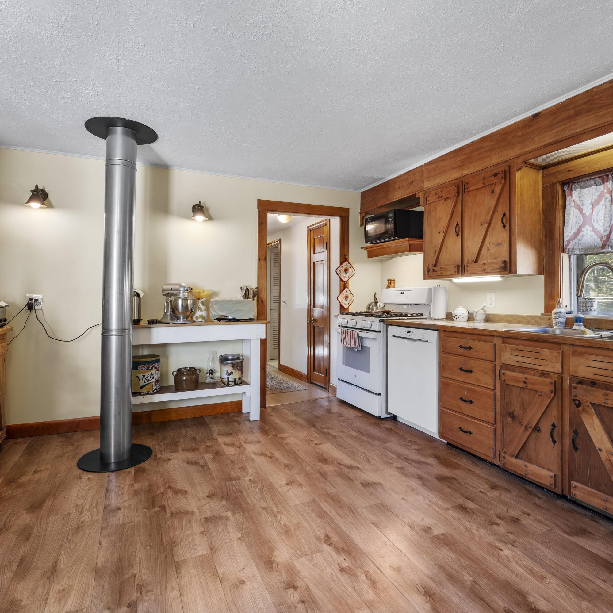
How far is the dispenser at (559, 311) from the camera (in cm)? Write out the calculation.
Edge pixels: (559, 297), (559, 328)
Actual size ~ 20.8 cm
Size in the image = 328 - 297 = 31 px
Focal length ~ 360 px
Distance = focal length * actual size / size in the image = 360 * 20.8 / 31 = 241.5 cm
